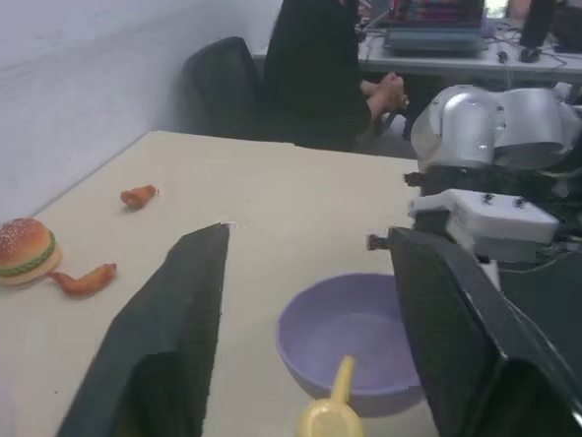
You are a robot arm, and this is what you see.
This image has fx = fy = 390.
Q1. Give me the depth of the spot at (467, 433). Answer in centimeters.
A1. approx. 6.7 cm

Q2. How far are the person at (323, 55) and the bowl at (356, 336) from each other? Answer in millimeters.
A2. approx. 810 mm

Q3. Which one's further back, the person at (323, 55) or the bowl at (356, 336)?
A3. the person

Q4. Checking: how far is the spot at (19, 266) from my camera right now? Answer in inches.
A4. approx. 18.7 in

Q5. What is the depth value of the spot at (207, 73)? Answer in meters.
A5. approx. 0.982 m

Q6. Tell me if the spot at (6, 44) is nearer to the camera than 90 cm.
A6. yes

